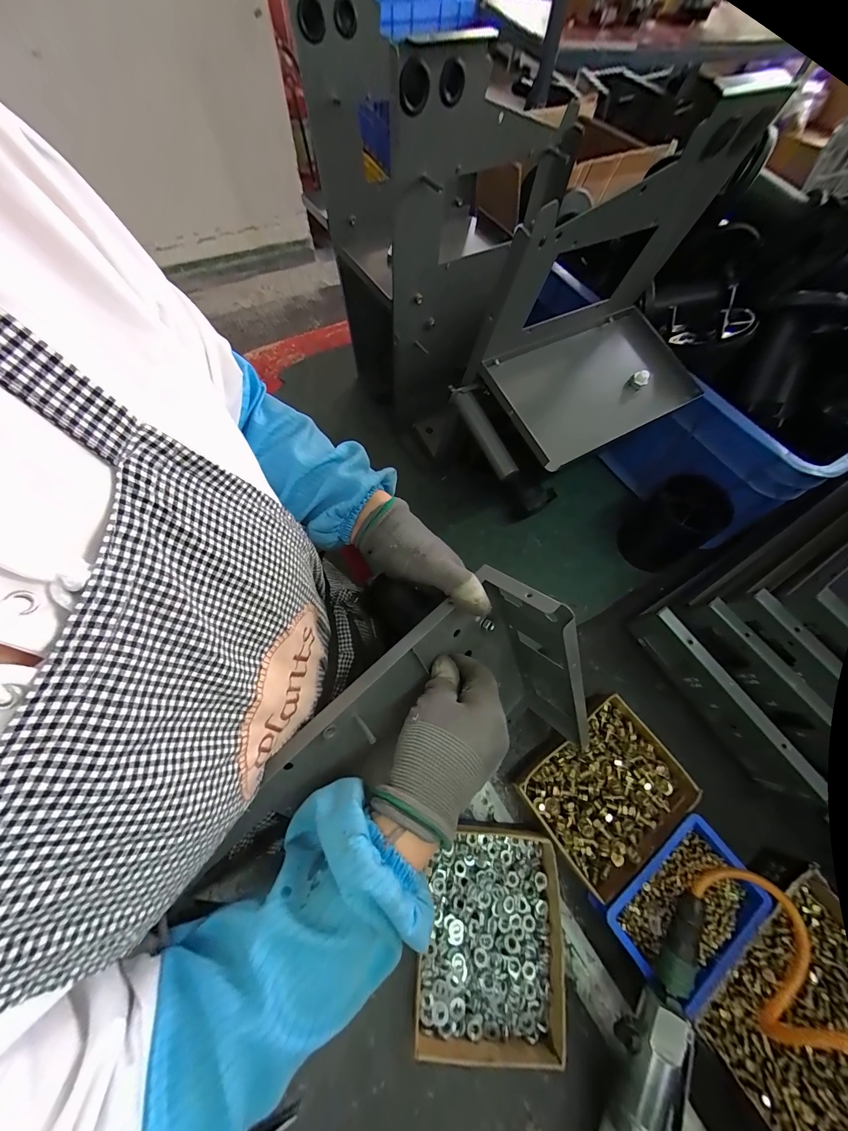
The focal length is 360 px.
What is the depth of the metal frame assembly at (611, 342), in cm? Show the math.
Edge pixels: (785, 74), (544, 469)
Actual size ≈ 46.4 cm
Size in pixels = √((785 − 544)² + (469 − 74)²) = 463 px
Distance from the camera = focal length × actual size / size in pixels = 360 × 46.4 / 463 = 36.1 cm
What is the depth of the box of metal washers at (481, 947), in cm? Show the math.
Edge pixels: (487, 825), (487, 1067)
Actual size ≈ 25.2 cm
Size in pixels = 1067 − 825 = 242 px
Distance from the camera = focal length × actual size / size in pixels = 360 × 25.2 / 242 = 37.5 cm
